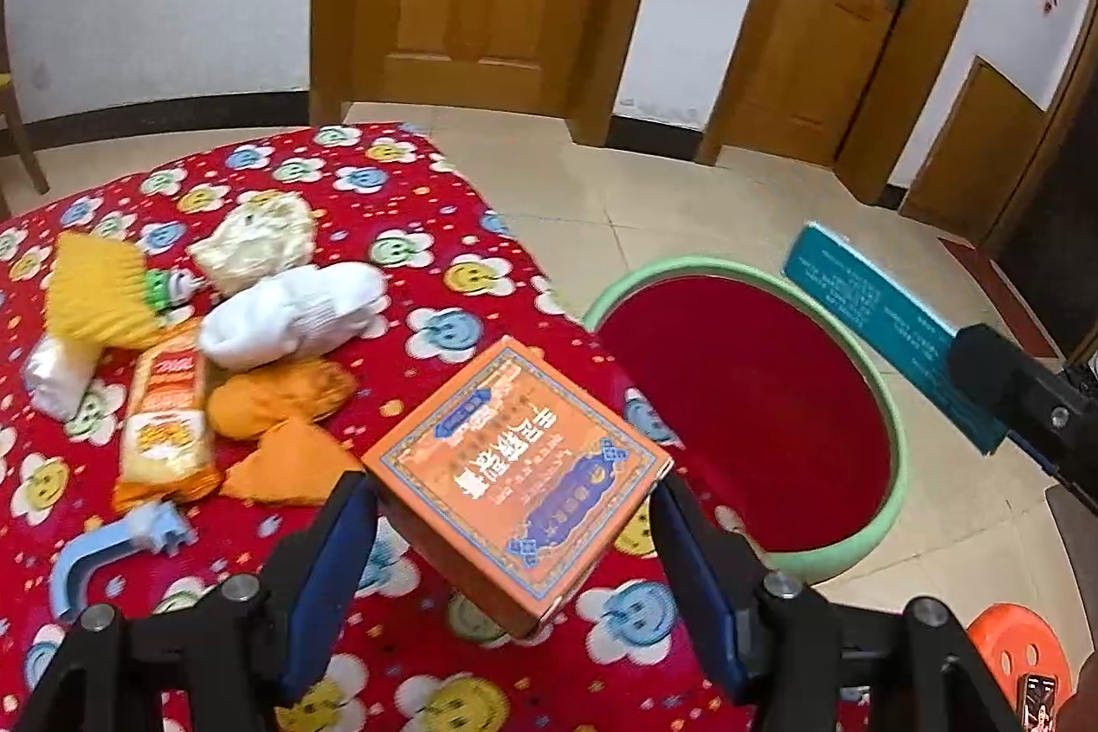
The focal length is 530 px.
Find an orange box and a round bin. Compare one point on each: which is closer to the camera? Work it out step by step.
Orange box: pixel (517, 478), depth ≈ 9.8 cm
Round bin: pixel (751, 413), depth ≈ 44.3 cm
Compare the depths: 9.8 < 44.3
Closer to the camera: orange box
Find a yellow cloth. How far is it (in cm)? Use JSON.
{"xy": [93, 292], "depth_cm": 19.2}
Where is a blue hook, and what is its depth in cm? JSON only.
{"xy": [110, 552], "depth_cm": 14.7}
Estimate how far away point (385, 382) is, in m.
0.235
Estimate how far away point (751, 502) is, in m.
0.465
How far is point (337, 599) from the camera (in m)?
0.085
